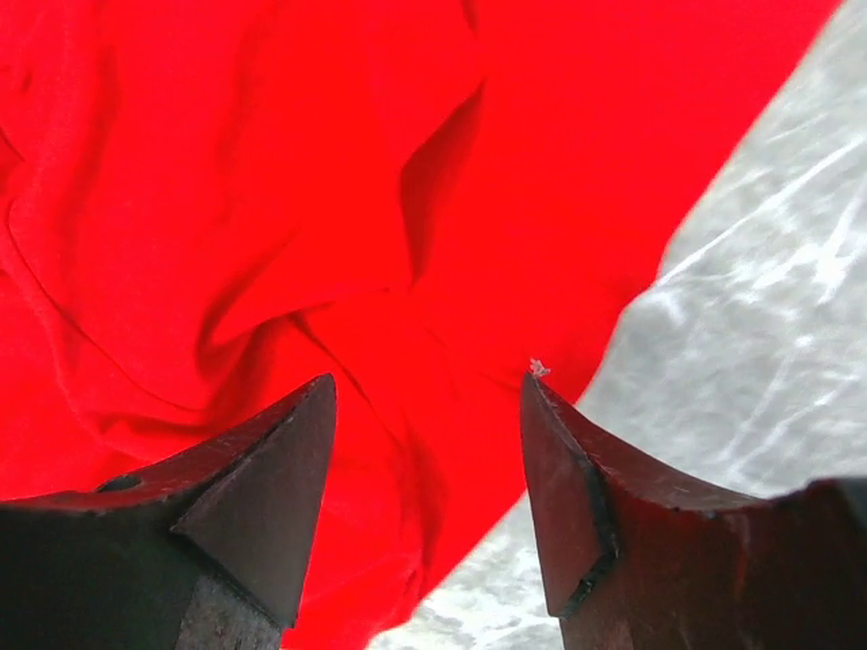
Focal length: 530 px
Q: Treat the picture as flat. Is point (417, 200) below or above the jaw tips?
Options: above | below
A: above
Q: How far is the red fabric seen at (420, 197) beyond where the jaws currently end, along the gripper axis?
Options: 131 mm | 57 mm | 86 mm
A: 86 mm
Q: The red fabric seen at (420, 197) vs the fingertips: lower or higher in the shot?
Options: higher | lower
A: higher
